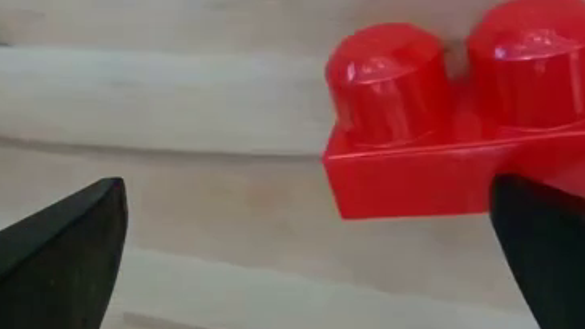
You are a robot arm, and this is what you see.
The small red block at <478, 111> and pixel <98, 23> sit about 0.11 m from each other.
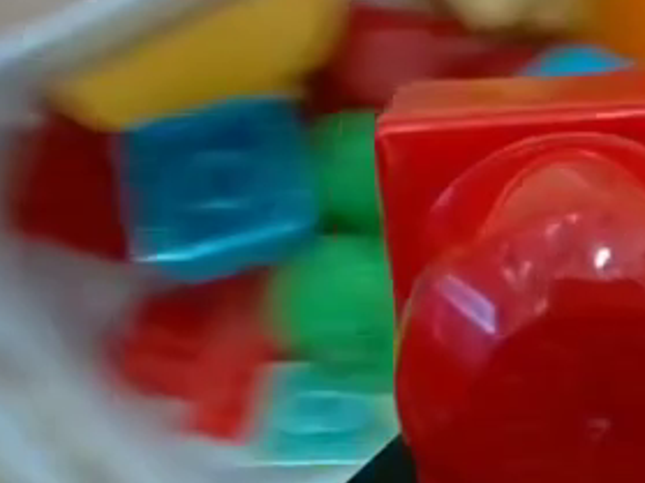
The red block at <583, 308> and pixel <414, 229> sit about 0.02 m from each other.
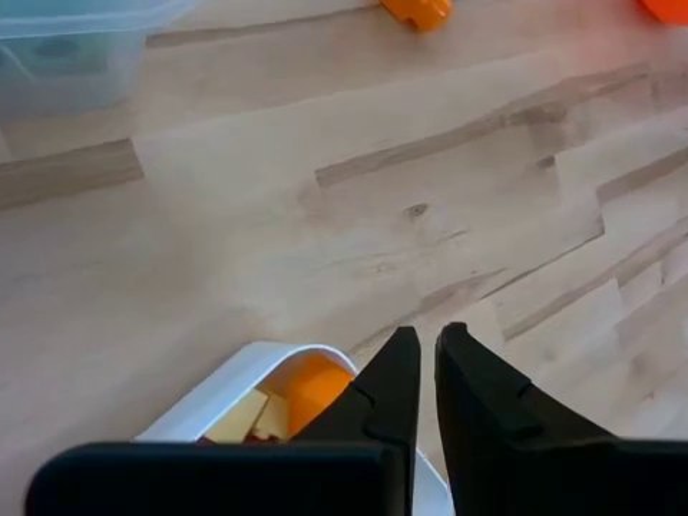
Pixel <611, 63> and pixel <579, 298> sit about 0.23 m from each other.
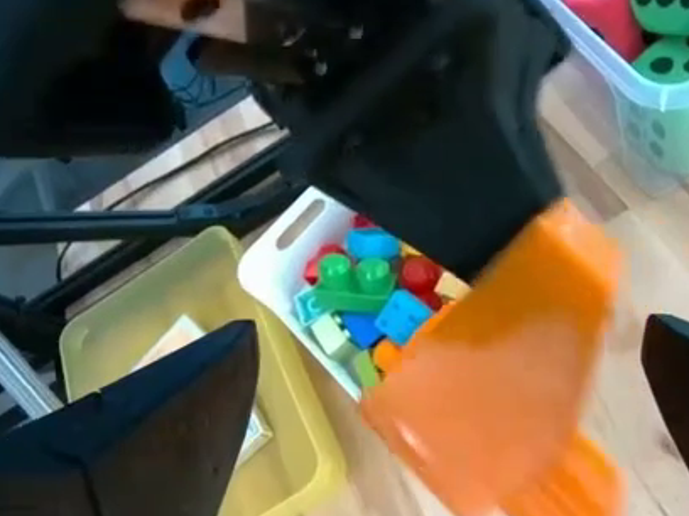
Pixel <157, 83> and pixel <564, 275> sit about 0.08 m from each other.
